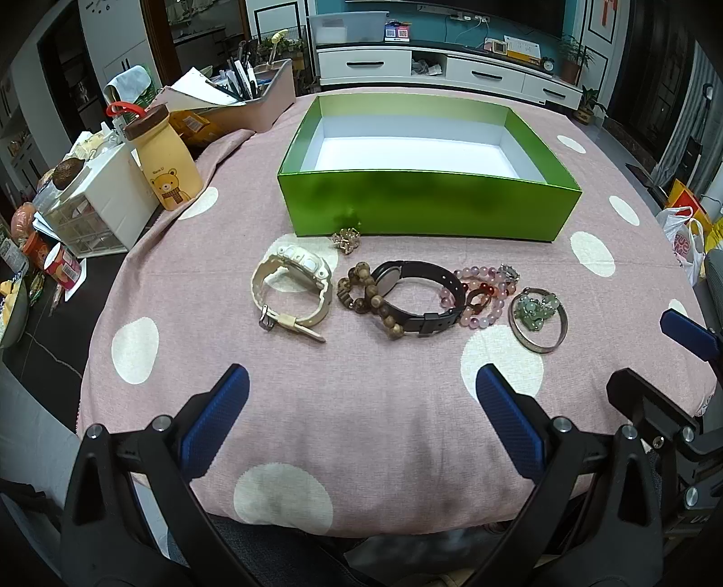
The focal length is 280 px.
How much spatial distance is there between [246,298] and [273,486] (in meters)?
0.15

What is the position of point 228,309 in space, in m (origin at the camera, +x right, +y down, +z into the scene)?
(-0.115, 0.020, 0.221)

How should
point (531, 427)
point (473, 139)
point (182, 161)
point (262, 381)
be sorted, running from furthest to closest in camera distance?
point (473, 139) → point (182, 161) → point (262, 381) → point (531, 427)

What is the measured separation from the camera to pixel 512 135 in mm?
303

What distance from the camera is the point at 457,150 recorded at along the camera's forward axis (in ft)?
1.12

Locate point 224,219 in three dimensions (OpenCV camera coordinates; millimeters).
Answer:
(-156, -77, 285)

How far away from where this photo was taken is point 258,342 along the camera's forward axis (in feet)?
0.67

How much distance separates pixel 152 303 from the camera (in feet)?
0.74

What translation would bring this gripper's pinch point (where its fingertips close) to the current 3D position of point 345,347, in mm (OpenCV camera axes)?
(-12, 10, 70)

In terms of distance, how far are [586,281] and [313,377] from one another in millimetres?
279

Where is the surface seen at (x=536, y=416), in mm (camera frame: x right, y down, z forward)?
(56, 42, 69)

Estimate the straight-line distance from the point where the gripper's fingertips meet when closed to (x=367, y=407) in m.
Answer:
0.07

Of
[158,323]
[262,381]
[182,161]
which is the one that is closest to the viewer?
[262,381]

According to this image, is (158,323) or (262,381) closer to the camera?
(262,381)

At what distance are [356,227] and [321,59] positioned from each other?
1769 millimetres

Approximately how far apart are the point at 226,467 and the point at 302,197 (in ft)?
0.72

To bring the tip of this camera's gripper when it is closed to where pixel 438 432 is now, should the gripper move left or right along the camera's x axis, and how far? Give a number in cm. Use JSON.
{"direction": "right", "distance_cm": 5.2}

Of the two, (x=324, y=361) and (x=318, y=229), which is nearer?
(x=324, y=361)

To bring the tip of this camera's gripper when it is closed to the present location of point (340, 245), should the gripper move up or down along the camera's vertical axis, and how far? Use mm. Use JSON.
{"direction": "up", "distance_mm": 71}

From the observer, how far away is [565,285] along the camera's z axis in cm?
21.9

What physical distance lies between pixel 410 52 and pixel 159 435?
78.06 inches

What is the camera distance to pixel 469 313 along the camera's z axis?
0.679ft

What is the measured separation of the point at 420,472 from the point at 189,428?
0.15 meters

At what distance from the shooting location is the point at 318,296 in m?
0.23

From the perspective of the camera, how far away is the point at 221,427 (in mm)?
81

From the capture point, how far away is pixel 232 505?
0.13 m

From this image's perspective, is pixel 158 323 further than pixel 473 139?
No
